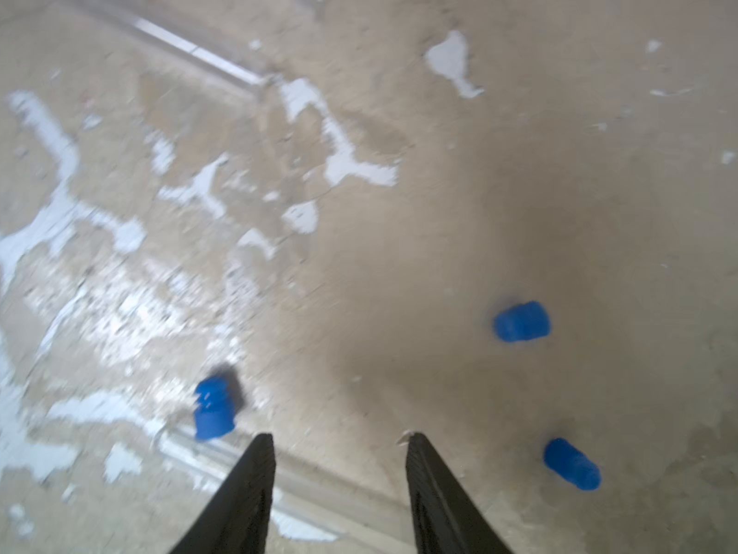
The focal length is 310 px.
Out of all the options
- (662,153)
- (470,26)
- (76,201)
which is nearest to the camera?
(76,201)

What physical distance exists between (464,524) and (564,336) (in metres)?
0.137

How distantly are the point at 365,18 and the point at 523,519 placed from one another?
0.244 meters

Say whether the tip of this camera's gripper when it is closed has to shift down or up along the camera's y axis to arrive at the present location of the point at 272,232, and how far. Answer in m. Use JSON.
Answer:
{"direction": "up", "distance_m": 0.069}

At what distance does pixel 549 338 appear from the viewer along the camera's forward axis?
6.71 inches

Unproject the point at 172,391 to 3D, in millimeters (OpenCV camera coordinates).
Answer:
(-87, 47, 129)

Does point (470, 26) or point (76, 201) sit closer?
point (76, 201)

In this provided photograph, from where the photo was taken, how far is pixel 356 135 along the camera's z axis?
0.463 feet

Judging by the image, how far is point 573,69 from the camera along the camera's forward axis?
165 mm

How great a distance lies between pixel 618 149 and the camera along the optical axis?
17.3 cm

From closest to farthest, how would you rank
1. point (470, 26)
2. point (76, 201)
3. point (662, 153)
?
point (76, 201) < point (470, 26) < point (662, 153)

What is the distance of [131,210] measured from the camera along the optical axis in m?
0.121

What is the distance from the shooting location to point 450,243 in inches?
6.09

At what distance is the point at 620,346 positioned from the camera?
18.1 centimetres

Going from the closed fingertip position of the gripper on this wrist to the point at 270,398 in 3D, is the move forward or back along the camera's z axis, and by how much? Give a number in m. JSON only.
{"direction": "forward", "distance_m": 0.044}

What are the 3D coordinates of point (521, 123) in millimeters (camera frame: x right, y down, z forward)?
(73, -70, 160)

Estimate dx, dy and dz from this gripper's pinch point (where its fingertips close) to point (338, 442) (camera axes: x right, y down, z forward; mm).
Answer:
(-6, 23, 53)

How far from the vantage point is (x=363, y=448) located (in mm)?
151

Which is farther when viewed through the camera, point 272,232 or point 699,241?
point 699,241

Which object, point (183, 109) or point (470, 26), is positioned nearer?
point (183, 109)

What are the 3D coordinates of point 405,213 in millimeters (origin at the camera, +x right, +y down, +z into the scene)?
(16, -28, 149)

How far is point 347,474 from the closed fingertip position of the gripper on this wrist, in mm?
67

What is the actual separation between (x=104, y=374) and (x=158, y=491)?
2.15 inches

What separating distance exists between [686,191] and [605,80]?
0.239 feet

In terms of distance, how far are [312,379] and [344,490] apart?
0.178 ft

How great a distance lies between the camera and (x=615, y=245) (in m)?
0.176

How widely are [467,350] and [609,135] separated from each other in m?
0.126
